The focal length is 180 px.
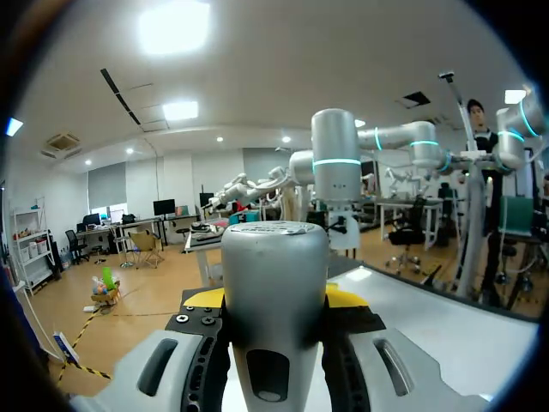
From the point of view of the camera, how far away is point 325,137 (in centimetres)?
31.7

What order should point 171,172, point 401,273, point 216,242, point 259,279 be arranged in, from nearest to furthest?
point 259,279, point 216,242, point 401,273, point 171,172

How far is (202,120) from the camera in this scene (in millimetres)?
2983

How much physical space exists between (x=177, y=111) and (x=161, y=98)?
49.7 cm

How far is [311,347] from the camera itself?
7.4cm

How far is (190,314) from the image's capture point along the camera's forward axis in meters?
0.07

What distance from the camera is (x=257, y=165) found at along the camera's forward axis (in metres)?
5.10

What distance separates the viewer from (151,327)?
1138 millimetres

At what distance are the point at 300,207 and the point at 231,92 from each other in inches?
78.43

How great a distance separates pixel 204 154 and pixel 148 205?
2.11 meters

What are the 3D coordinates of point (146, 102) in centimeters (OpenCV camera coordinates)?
(-194.9, -161.6, 175.5)

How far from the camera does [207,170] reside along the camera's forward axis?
458.2cm

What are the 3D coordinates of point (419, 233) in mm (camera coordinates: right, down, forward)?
(1661, 243, 1680)

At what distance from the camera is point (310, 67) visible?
1742 millimetres

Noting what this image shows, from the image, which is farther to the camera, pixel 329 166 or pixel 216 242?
pixel 216 242

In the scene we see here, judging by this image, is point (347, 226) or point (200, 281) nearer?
point (347, 226)

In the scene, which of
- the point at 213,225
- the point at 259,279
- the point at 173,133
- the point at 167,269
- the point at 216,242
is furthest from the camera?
the point at 173,133

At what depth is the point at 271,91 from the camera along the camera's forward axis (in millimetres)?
2344

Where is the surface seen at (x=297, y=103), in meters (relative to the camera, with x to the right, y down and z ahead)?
(0.324, -1.942, 2.807)

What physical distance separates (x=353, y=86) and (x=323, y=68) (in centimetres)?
68.4

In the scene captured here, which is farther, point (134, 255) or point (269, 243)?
point (134, 255)

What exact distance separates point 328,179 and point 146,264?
374.4 cm

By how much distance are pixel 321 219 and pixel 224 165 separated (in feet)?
16.03
